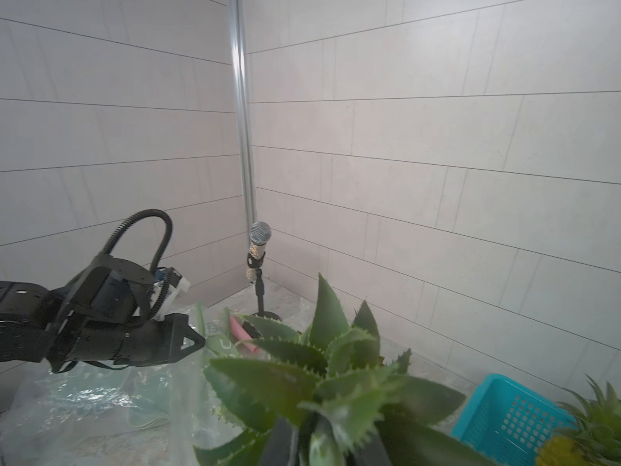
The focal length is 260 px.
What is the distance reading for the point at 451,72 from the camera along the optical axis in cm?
51.0

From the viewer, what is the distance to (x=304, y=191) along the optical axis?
32.74 inches

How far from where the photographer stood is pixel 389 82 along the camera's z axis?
59.0cm

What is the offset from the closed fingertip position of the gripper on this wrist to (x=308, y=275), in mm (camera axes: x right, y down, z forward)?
(-10, 87, 817)

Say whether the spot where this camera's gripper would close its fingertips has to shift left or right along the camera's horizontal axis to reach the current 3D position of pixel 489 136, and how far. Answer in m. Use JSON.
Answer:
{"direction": "right", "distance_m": 0.338}

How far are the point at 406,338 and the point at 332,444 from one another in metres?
0.733

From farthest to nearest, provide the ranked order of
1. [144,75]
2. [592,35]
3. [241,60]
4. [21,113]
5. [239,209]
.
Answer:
[239,209] > [241,60] > [144,75] > [21,113] > [592,35]

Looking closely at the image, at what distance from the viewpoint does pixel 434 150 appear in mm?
559

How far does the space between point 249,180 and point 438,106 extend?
64.4 cm

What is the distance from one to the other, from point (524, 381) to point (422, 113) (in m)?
0.593

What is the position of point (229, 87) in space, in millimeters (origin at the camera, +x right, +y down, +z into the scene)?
(-251, -420, 853)

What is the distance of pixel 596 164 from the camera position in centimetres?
40.9

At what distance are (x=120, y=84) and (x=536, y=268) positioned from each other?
0.985 metres

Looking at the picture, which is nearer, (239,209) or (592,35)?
(592,35)

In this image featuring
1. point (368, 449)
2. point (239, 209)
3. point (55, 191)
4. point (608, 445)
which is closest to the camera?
point (368, 449)

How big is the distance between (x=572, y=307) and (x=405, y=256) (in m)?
0.325

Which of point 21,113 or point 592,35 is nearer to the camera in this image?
point 592,35

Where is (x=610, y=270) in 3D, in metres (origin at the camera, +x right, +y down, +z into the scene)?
(0.515, 0.059, 0.422)

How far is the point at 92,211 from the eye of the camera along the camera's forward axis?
26.07 inches

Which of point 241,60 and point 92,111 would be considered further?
point 241,60

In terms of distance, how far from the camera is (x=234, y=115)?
88.6 cm

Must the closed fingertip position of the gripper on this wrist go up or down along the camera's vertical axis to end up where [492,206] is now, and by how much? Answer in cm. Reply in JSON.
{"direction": "up", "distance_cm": 10.4}

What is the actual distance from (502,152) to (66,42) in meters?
0.891

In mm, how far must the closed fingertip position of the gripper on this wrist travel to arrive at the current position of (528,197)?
567

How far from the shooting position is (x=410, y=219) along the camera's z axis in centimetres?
62.8

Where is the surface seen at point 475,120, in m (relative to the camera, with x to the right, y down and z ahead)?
(0.320, -0.201, 0.501)

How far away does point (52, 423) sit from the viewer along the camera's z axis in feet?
1.756
